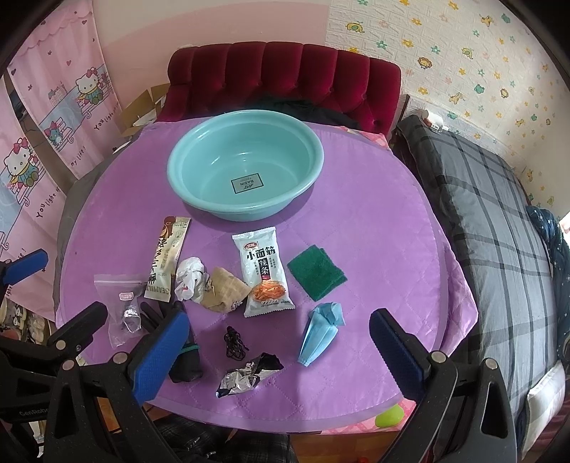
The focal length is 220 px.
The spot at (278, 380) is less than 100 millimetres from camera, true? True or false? False
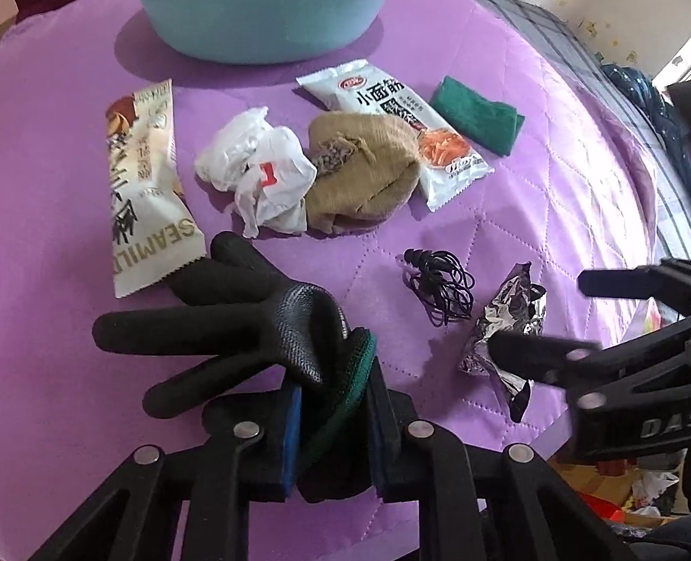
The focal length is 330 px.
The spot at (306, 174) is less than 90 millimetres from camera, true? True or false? False
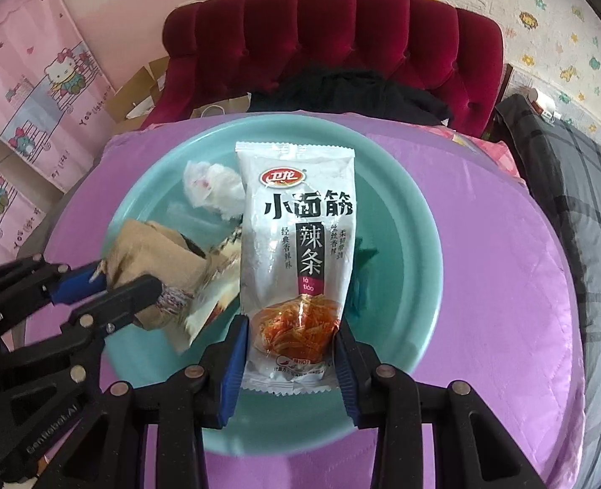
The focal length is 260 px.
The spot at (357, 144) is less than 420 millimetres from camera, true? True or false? True
